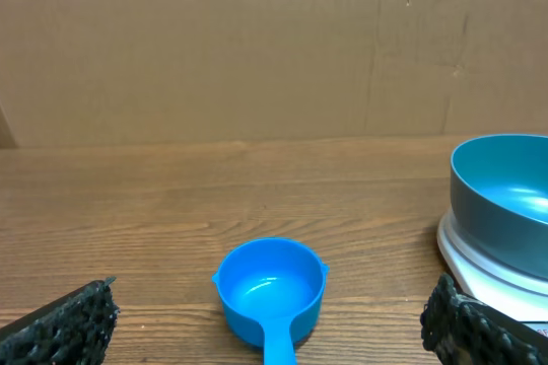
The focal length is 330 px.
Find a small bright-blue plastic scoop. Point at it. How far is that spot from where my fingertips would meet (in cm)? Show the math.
Where the fingertips would meet: pixel (272, 299), depth ~ 9.5 cm
Small bright-blue plastic scoop: pixel (269, 278), depth ~ 30.7 cm
Forward = object depth - fingertip depth = 30.7 - 9.5 = 21.2 cm
Right of the fingertips ~ -0.5 cm
Down from the fingertips ~ 5.5 cm
Total distance = sqrt(forward**2 + right**2 + down**2) = sqrt(21.2**2 + (-0.5)**2 + 5.5**2) = 21.9 cm
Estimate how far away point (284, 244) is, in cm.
29.6
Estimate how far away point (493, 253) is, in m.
0.267
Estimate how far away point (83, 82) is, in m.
0.560
